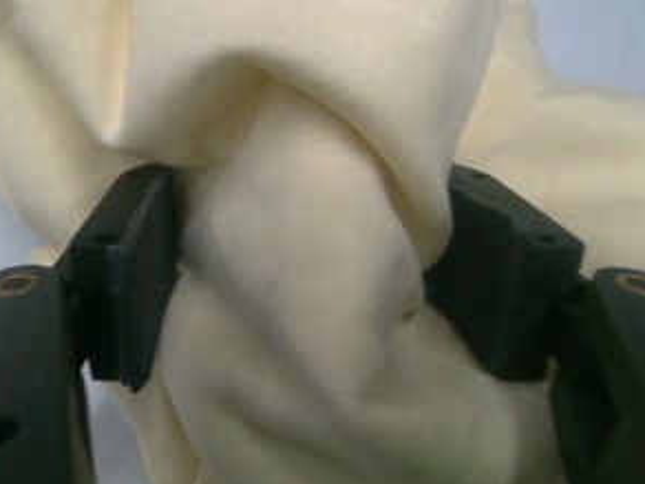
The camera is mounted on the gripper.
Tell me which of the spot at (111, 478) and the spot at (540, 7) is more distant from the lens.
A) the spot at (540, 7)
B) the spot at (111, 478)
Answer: A) the spot at (540, 7)
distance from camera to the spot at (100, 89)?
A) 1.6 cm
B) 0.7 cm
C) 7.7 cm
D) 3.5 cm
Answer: C) 7.7 cm
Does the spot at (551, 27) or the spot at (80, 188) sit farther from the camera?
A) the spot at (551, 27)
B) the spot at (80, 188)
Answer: A) the spot at (551, 27)
